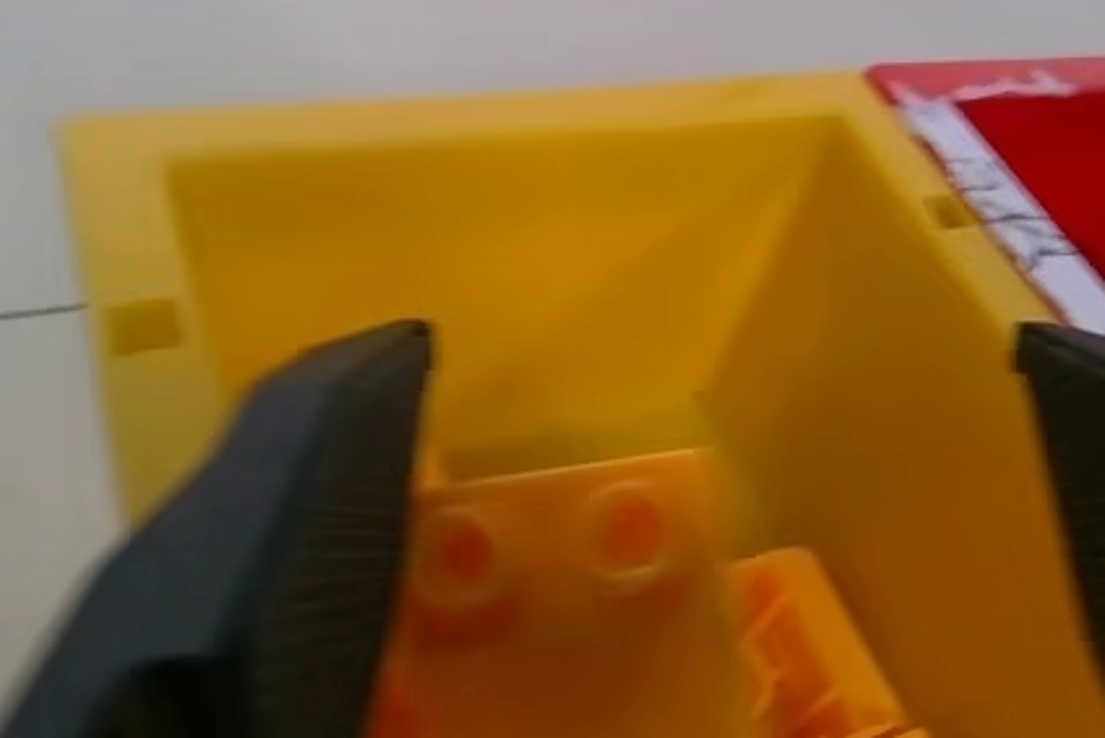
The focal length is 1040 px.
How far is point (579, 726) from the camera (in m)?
0.105
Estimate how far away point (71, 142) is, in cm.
12.7
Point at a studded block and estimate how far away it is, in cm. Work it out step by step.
Location: (579, 642)
Edge pixels: (407, 665), (733, 620)
Apparent size = √((733 − 407)² + (665 − 620)²) = 329 px
Real size ≈ 3.4 cm
Depth = focal length × real size ÷ apparent size = 1040 × 3.4 ÷ 329 = 10.7 cm
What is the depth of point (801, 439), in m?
0.187
